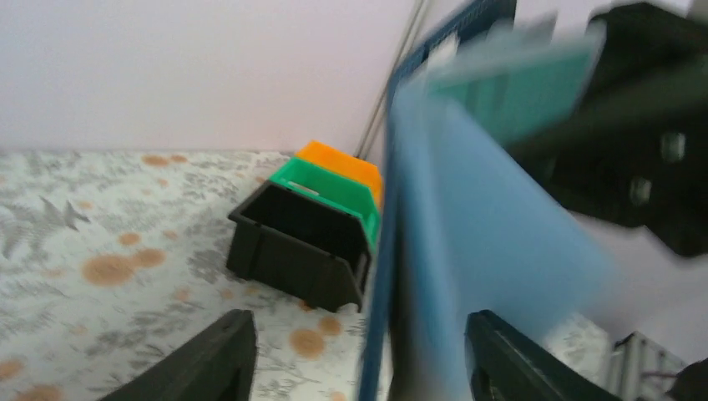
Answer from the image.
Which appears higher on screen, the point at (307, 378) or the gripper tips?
the gripper tips
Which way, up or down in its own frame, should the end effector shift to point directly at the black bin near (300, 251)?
down
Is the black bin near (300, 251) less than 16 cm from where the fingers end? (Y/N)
N
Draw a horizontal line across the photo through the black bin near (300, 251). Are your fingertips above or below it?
below
